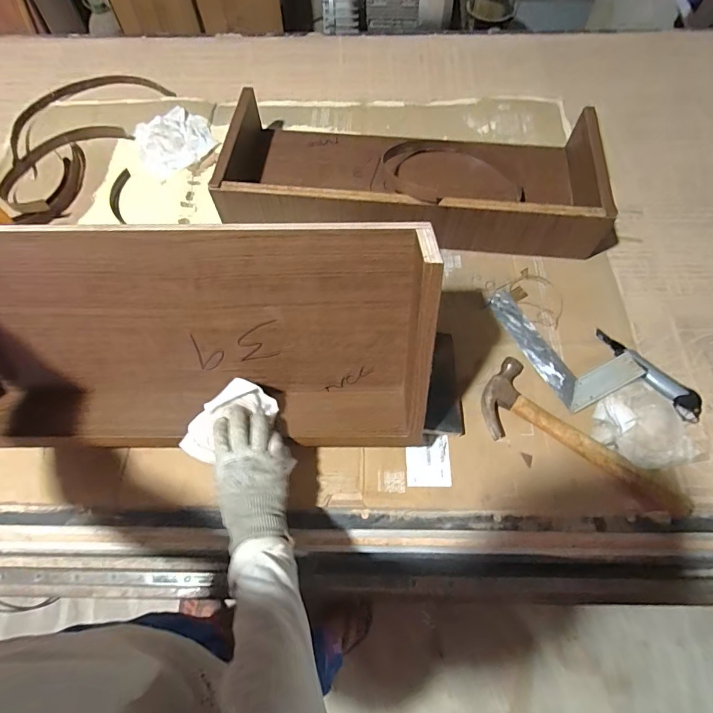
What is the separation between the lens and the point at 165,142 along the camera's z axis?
95.3cm

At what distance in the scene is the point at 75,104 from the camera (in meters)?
1.034

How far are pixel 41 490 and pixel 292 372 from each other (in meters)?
0.415

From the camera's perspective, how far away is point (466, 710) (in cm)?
104.5

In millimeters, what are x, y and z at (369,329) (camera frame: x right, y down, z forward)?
(19, -38, 601)

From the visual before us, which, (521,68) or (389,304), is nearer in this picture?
(389,304)

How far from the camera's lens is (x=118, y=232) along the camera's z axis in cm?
51.2

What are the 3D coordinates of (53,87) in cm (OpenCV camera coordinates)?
(-75.5, -67.1, 105.6)

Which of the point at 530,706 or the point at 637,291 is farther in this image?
the point at 530,706

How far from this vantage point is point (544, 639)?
1.053 metres

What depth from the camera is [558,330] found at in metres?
0.738

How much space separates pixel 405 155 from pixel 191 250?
552 millimetres

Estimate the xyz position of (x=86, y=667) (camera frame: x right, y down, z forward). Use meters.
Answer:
(-0.212, 0.245, 0.333)

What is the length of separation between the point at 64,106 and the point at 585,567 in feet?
4.793

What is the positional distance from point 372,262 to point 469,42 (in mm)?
901

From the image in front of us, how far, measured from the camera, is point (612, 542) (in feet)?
2.049

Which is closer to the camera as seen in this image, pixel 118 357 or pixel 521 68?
pixel 118 357

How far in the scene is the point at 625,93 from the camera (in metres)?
0.976

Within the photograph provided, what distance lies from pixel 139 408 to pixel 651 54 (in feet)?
4.492

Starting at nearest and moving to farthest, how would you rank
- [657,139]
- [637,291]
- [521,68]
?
1. [637,291]
2. [657,139]
3. [521,68]

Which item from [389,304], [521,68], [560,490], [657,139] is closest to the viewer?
[389,304]

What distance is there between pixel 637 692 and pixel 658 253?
105.9 cm

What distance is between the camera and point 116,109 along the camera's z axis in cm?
102.8
